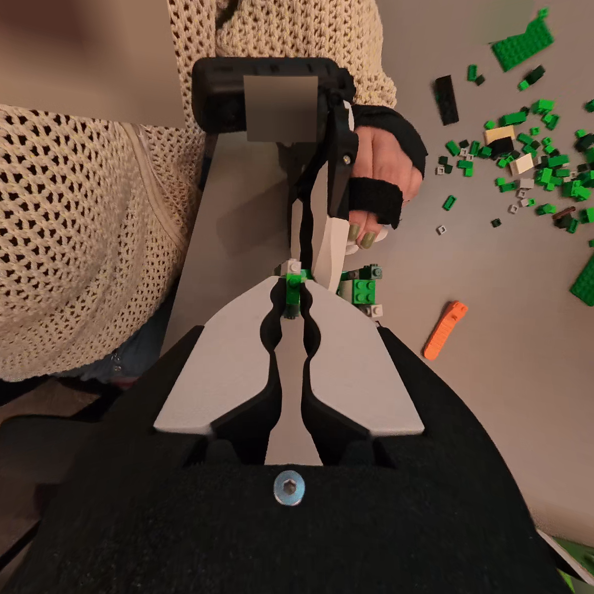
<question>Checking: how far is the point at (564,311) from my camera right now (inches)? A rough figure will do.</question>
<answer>The depth is 13 inches.</answer>
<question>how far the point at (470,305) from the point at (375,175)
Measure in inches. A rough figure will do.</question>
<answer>Looks like 8 inches.</answer>
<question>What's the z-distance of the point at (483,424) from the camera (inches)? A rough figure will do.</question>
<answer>I'd say 12 inches.</answer>
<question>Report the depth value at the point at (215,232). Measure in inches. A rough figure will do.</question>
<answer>About 11 inches from the camera.</answer>
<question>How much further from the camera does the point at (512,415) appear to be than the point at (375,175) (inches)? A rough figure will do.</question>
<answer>Just about 5 inches.</answer>
